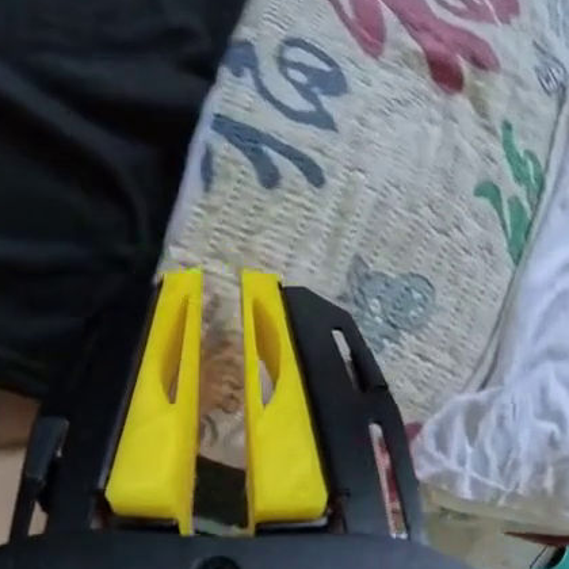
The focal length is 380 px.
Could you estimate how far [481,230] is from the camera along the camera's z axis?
14.37 inches

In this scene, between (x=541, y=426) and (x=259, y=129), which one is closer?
(x=259, y=129)

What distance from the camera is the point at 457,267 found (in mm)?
357

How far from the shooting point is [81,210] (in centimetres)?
25.2

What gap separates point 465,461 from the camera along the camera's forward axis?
0.35 meters

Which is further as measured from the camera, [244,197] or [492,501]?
[492,501]

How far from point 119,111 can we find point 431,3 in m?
0.37

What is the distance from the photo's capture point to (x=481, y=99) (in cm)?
37.2

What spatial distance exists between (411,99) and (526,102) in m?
0.18

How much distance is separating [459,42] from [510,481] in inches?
19.68

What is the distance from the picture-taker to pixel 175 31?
0.26 m

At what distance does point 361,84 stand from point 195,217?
0.20m

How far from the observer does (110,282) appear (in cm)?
26.9

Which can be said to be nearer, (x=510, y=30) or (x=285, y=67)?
(x=285, y=67)

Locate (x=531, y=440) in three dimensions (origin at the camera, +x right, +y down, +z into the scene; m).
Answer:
(0.290, 0.175, 0.373)

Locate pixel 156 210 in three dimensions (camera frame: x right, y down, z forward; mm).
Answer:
(-96, -57, 274)

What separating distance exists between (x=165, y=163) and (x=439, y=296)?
271 millimetres

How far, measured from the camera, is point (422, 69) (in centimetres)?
35.2

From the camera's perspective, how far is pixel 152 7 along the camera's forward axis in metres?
0.25

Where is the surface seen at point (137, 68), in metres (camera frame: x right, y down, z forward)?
(-0.109, -0.170, 0.253)

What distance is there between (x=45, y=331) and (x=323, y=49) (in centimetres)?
34.7
